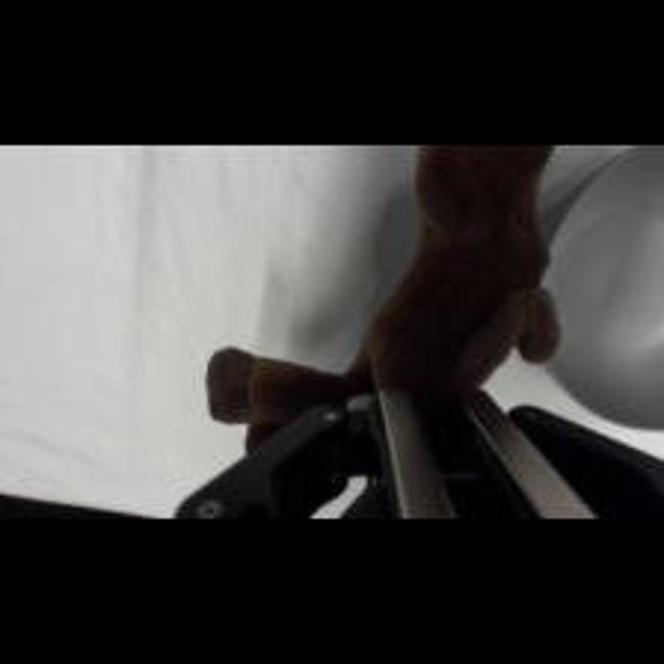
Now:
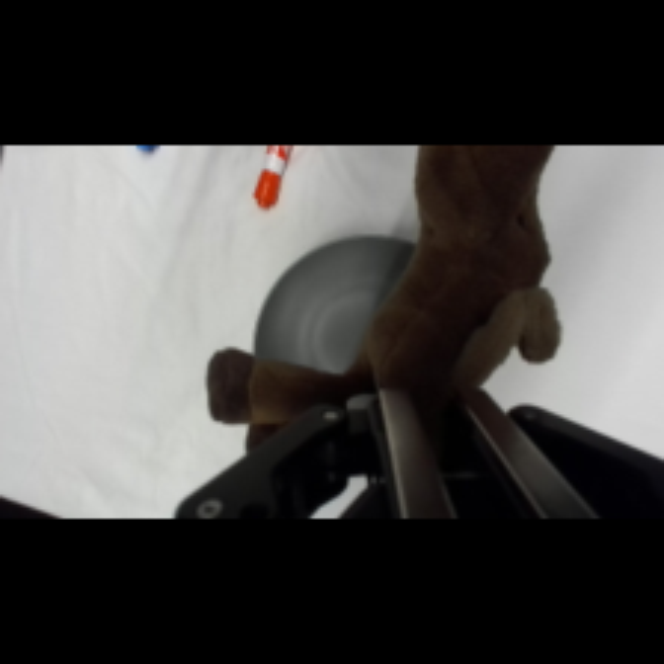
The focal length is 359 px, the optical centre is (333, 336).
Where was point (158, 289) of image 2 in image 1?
[345, 265]
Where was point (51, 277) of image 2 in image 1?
[217, 277]
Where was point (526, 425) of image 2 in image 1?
on the gripper
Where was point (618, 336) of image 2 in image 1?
out of view
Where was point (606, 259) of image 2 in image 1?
out of view
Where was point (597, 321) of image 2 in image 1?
out of view
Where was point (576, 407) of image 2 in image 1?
out of view
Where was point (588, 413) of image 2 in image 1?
out of view
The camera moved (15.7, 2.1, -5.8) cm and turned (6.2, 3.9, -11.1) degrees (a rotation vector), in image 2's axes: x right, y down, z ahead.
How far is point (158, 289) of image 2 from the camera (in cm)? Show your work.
In image 1: (345, 265)
Lens distortion: small
Without the rotation = (345, 265) rotated by (-6.2, -3.9, 11.1) degrees = (330, 306)
Parallax in x = 330 - 158 = 172 px
Pixels from centre = 330 - 333 = -3 px
Depth = (focal length · move right - pixels from centre · move ahead) / parallax = (359 · 15.7 - (-3) · (-5.8)) / 172 = (5636.3 - 17.4) / 172 = 5618.9 / 172 = 32.7 cm
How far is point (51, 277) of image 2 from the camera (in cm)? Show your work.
In image 1: (217, 277)
Lens distortion: small
Without the rotation = (217, 277) rotated by (-6.2, -3.9, 11.1) degrees = (202, 292)
Parallax in x = 202 - 51 = 151 px
Pixels from centre = 202 - 333 = -131 px
Depth = (focal length · move right - pixels from centre · move ahead) / parallax = (359 · 15.7 - (-131) · (-5.8)) / 151 = (5636.3 - 759.8) / 151 = 4876.5 / 151 = 32.3 cm
